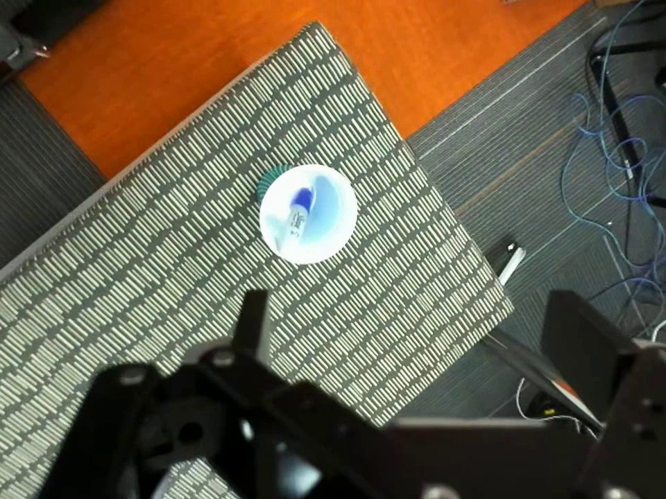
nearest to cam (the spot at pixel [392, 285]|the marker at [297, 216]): the marker at [297, 216]
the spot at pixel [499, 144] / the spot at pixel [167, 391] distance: 52.2 in
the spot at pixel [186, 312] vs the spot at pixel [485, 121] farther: the spot at pixel [485, 121]
